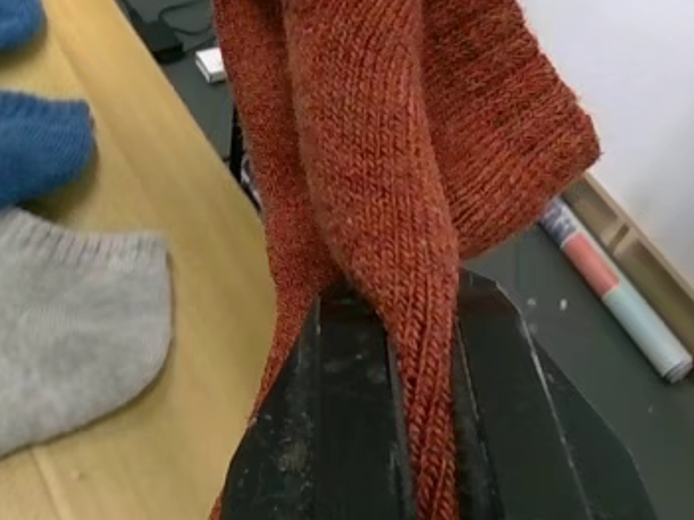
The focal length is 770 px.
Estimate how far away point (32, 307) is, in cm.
26.0
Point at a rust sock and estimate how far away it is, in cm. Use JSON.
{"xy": [414, 129], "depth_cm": 8.7}
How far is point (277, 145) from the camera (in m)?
0.106
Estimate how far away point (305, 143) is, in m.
0.092
